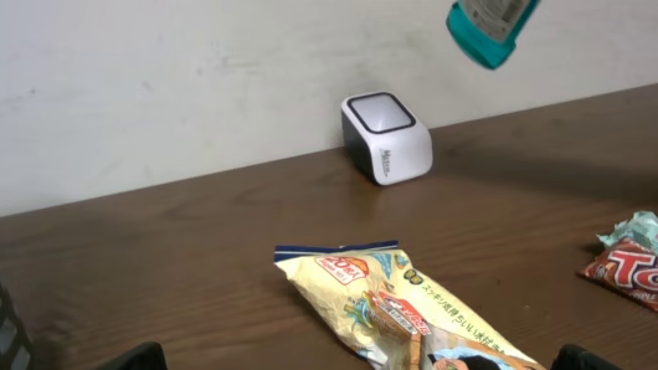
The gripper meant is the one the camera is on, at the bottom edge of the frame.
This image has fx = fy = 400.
In the gripper's frame, the blue bottle's up/down displacement from the approach line is 0.076 m up.
Compared with the fingertips, the blue bottle sits off to the side by 0.121 m to the right.
Measured along the approach axis, the fingertips are short of the blue bottle by 0.346 m.
